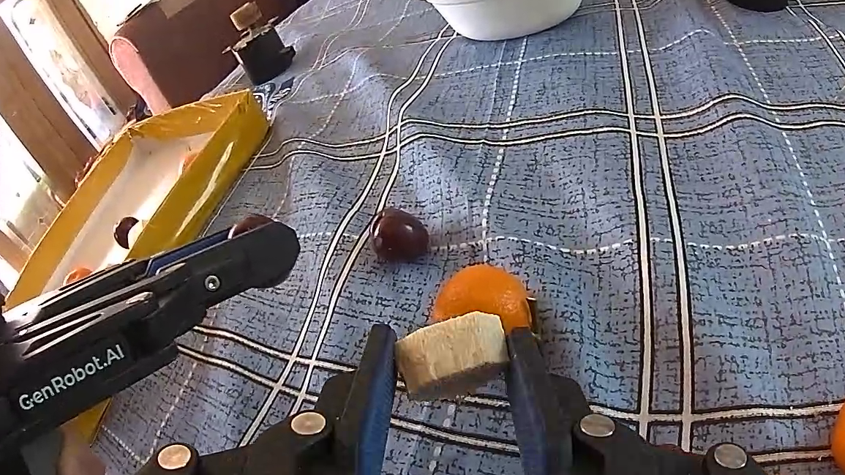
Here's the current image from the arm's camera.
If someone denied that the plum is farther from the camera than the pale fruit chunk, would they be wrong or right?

wrong

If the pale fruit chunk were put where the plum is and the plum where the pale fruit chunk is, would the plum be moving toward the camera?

yes

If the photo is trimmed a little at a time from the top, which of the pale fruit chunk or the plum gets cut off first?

the plum

